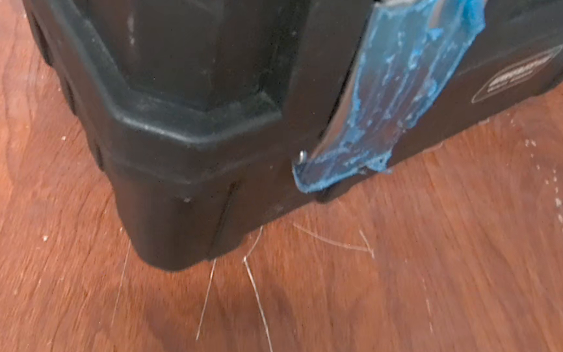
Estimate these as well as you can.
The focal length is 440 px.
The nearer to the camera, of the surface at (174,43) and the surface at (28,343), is the surface at (174,43).
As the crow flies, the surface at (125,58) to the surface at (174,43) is 1.4 cm.
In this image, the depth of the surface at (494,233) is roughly 26.7 cm.
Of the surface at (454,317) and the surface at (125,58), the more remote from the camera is the surface at (454,317).
